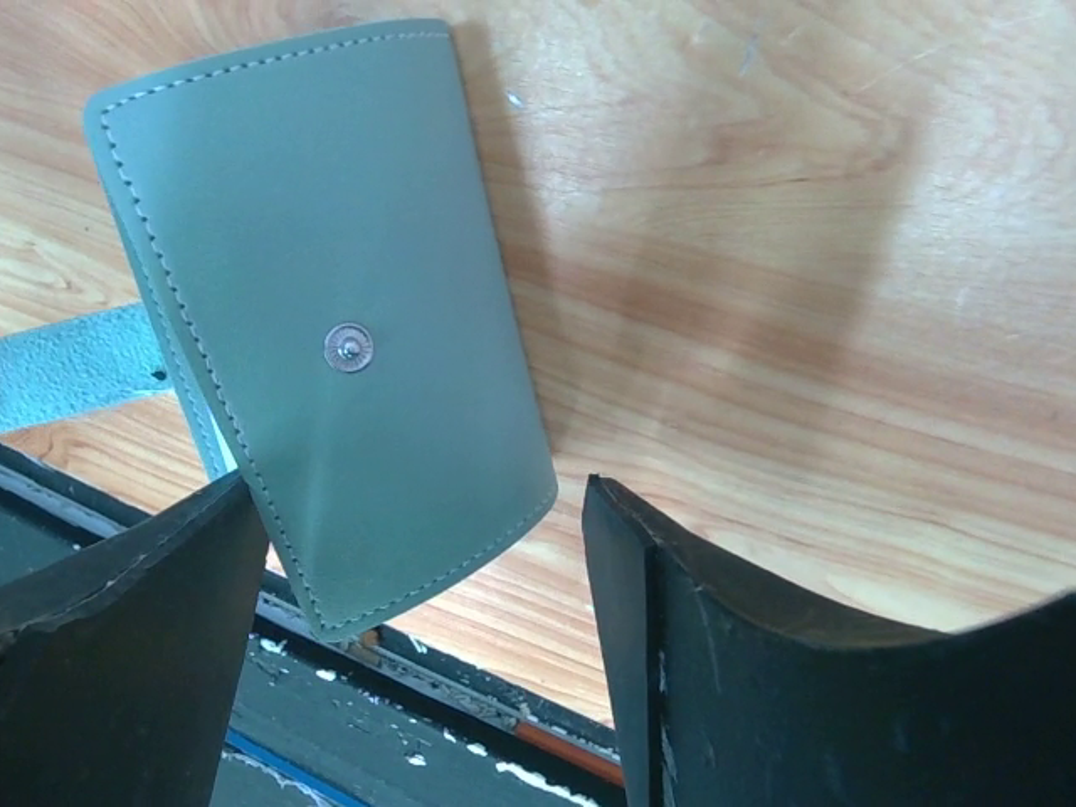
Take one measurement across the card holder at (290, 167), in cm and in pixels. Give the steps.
True size ≈ 10.7 cm
Edge pixels: (257, 50), (431, 596)
Size in the image = √((431 − 257)² + (596 − 50)²) = 573 px
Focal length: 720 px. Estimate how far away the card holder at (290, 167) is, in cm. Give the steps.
Distance from the camera = focal length × true size ÷ size in the image = 720 × 10.7 ÷ 573 = 13.4 cm
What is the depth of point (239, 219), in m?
0.12
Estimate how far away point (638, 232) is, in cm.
15.1
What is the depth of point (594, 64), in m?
0.14
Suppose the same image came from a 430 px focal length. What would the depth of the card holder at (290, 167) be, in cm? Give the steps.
Distance from the camera = focal length × true size ÷ size in the image = 430 × 10.7 ÷ 573 = 8.0 cm
